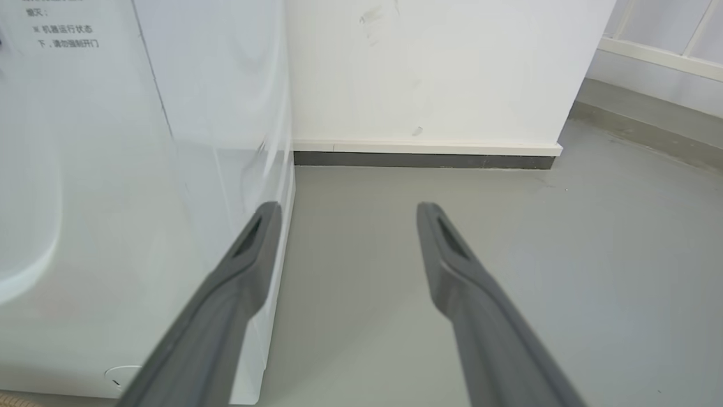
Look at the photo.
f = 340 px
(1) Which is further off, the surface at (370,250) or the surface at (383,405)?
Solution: The surface at (370,250)
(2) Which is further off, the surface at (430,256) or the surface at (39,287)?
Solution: The surface at (39,287)
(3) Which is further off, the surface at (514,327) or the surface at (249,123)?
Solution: The surface at (249,123)
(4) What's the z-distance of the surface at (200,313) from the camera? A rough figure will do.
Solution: Roughly 71 mm
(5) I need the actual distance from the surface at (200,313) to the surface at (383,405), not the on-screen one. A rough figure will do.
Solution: Roughly 492 mm
